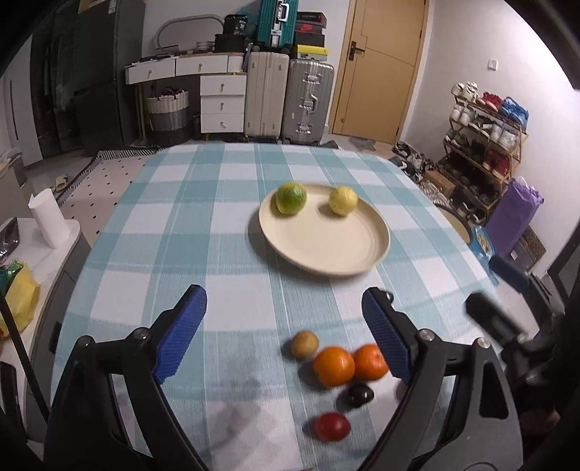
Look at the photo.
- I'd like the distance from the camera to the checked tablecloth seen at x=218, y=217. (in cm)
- 37.0 cm
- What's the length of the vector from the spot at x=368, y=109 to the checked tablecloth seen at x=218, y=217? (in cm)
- 244.9 cm
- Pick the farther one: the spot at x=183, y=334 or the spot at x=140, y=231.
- The spot at x=140, y=231
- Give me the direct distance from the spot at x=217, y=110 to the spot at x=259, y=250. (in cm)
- 167.9 cm
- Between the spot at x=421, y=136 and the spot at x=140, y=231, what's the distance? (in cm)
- 269.1 cm
